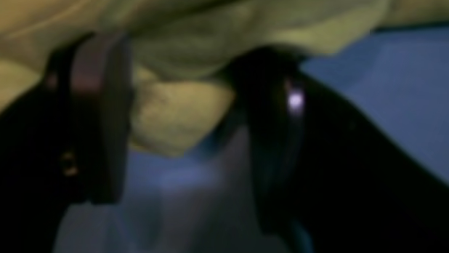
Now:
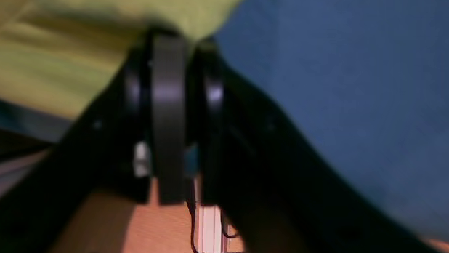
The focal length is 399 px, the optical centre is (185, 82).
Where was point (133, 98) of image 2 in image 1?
on the gripper
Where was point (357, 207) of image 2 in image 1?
on the gripper
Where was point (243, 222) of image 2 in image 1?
on the gripper
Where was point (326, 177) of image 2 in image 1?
on the gripper
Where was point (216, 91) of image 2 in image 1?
on the gripper
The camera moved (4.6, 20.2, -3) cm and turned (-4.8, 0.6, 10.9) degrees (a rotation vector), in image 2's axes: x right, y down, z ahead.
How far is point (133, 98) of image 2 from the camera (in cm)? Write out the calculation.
In image 1: it moves with the camera, so can't triangulate
Estimated depth ≈ 8.9 cm
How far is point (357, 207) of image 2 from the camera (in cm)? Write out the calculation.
In image 1: it moves with the camera, so can't triangulate
Estimated depth ≈ 6.1 cm
